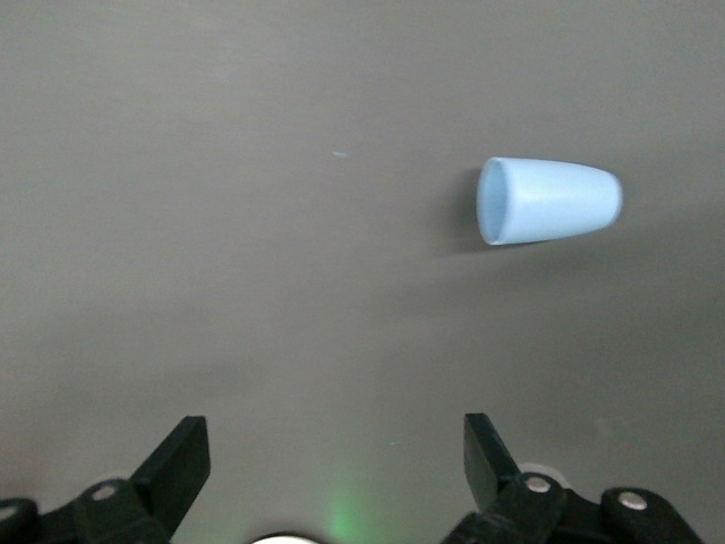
The surface at <300, 439> lies at roughly 21.2 inches from the camera.
Judging by eye, the surface at <54, 111> is 16.0 inches from the camera.
Measured point to point, the surface at <300, 439> and the surface at <121, 203> are 13.2 inches apart.
The surface at <54, 111> and the surface at <280, 102> are 8.4 inches apart.
Going straight from the surface at <177, 476> to the surface at <180, 69> covers 15.0 inches.
The depth of the surface at <180, 69> is 15.5 inches.
The surface at <419, 494> sits 22.3 inches from the camera.
The estimated depth of the surface at <177, 476> from the camera is 4.9 inches.
